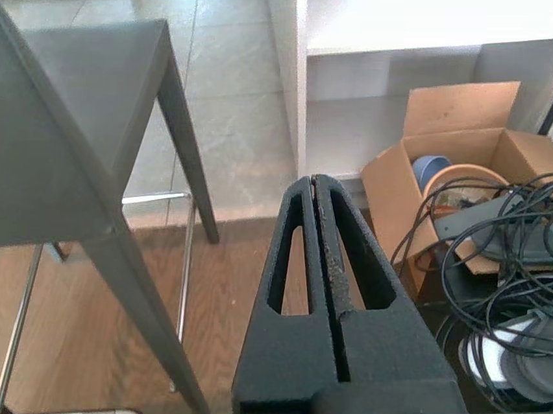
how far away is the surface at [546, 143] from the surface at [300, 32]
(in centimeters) They're about 62.0 centimeters apart.
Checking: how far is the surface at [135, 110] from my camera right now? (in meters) Roughly 0.497 meters.
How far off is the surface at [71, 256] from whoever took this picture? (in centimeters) Maybe 105.8 centimeters.
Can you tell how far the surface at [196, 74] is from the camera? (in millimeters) Roughly 1634 millimeters.
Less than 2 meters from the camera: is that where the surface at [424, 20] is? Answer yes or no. Yes.
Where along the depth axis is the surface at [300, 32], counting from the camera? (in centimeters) It's roughly 75.0 centimeters from the lens.
